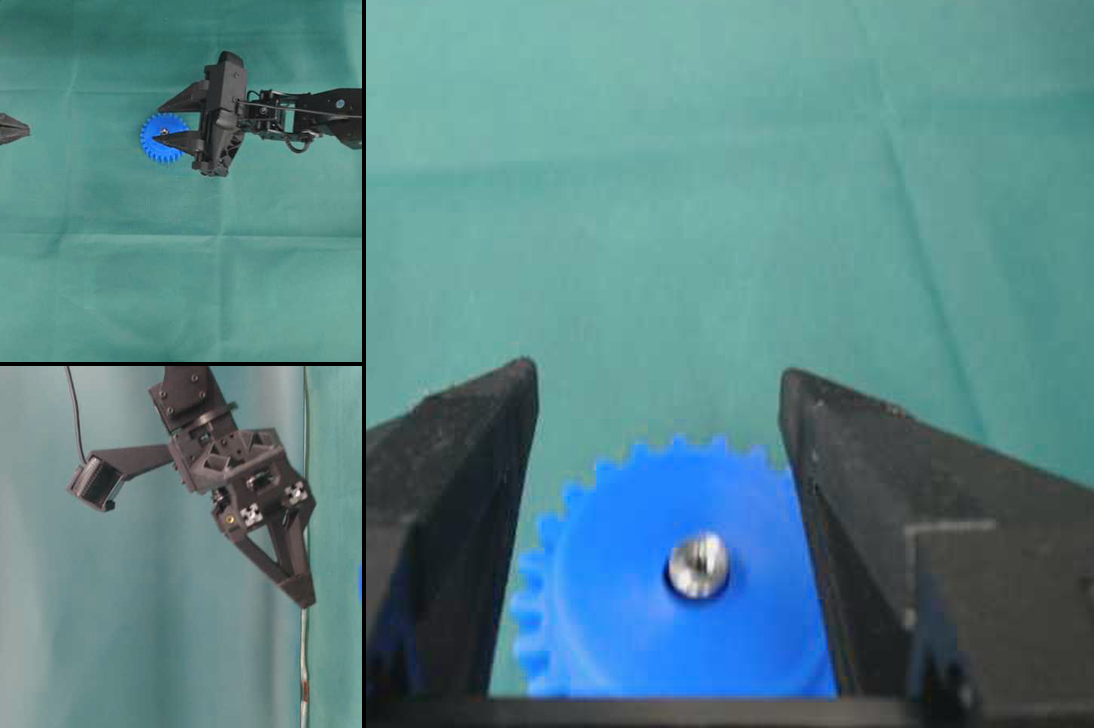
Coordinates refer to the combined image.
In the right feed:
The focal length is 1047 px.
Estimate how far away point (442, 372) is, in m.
0.290
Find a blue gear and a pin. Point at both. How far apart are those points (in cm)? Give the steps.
Blue gear: pixel (644, 601), depth ≈ 20.9 cm
Pin: pixel (698, 564), depth ≈ 21.2 cm
Offset across the image ≈ 1.3 cm
Depth offset = 21.2 - 20.9 = 0.3 cm
Total distance = √(offset across the image² + depth offset²) = √(1.3² + 0.3²) = 1.3 cm
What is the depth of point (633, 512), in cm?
21.9
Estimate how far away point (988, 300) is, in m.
0.300
